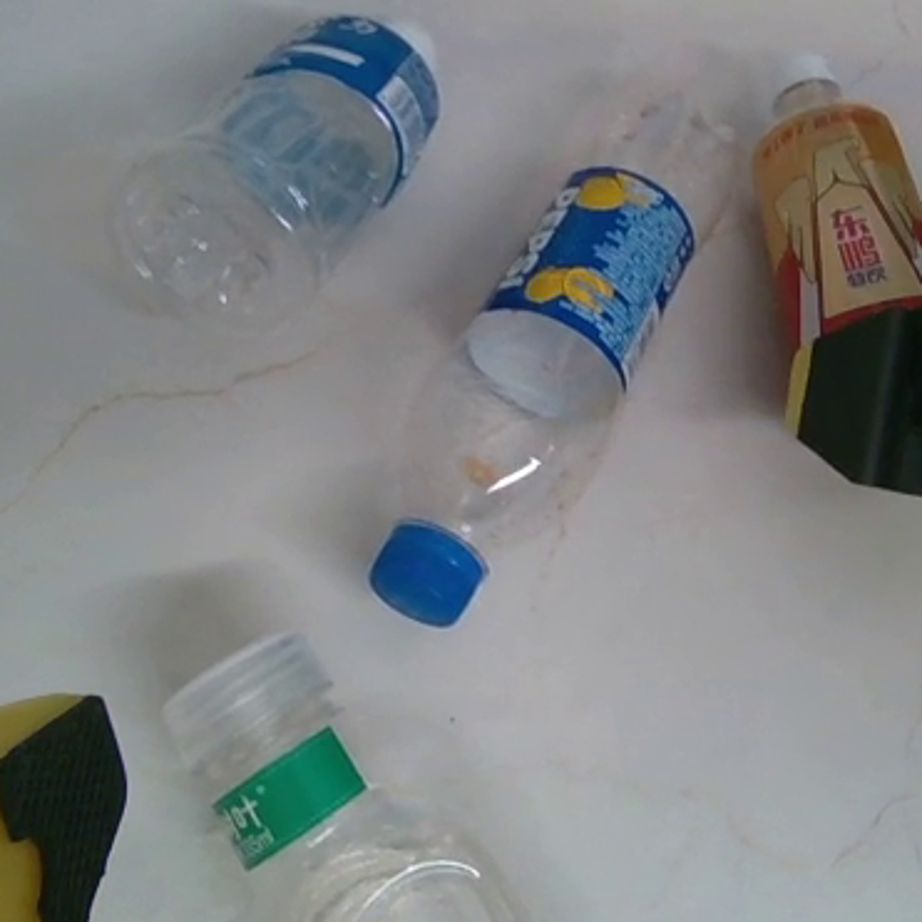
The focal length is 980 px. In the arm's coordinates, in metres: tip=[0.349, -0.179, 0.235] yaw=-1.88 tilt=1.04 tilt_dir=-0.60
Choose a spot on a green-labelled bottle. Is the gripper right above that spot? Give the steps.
Green-labelled bottle: at (299, 816)
Going straight down, the gripper lands at: (287, 864)
Gap right in the image ≈ 0.001 m
Gap up in the image ≈ 0.011 m
Image right, in the arm's axes = (cos(yaw), sin(yaw)) = (cos(-1.88), sin(-1.88)) = (-0.304, -0.953)
Image up, in the arm's axes = (-sin(yaw), cos(yaw)) = (0.953, -0.304)
Move = gap right × image right + gap up × image up = 0.001 × (-0.304, -0.953) + 0.011 × (0.953, -0.304) = (0.010, -0.004) m
Target = tip + move = (0.349, -0.179) + (0.010, -0.004) = (0.359, -0.183) m
Length of the move = √(0.010² + (-0.004)²) = 0.011 m
Lined up (within 0.02 m)? 0.011 < 0.02, so yes
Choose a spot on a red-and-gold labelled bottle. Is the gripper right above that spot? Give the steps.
Red-and-gold labelled bottle: at (848, 219)
Going straight down, the gripper lands at: (287, 864)
Gap right in the image ≈ 0.179 m
Gap up in the image ≈ 0.231 m
Image right, in the arm's axes = (cos(yaw), sin(yaw)) = (cos(-1.88), sin(-1.88)) = (-0.304, -0.953)
Image up, in the arm's axes = (-sin(yaw), cos(yaw)) = (0.953, -0.304)
Move = gap right × image right + gap up × image up = 0.179 × (-0.304, -0.953) + 0.231 × (0.953, -0.304) = (0.166, -0.241) m
Target = tip + move = (0.349, -0.179) + (0.166, -0.241) = (0.515, -0.420) m
Length of the move = √(0.166² + (-0.241)²) = 0.293 m
Lined up (within 0.02 m)? 0.293 ≥ 0.02, so no
